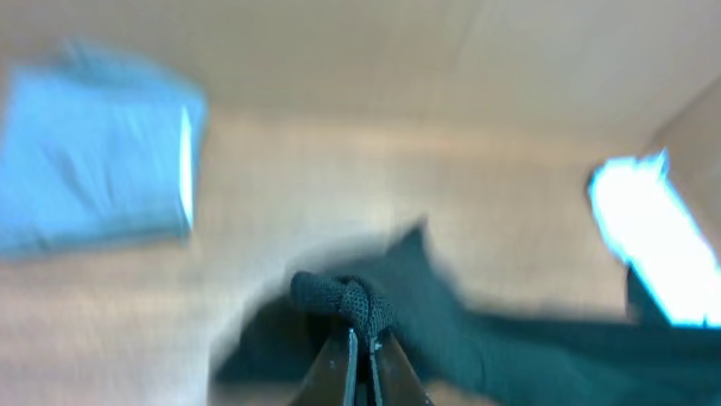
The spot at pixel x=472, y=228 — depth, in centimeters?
74.9cm
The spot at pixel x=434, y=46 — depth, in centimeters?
69.9cm
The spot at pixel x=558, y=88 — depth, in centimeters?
82.7cm
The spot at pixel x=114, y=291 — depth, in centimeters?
53.5cm
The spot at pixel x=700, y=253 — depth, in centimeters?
84.7cm
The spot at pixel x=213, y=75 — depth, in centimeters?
69.1cm
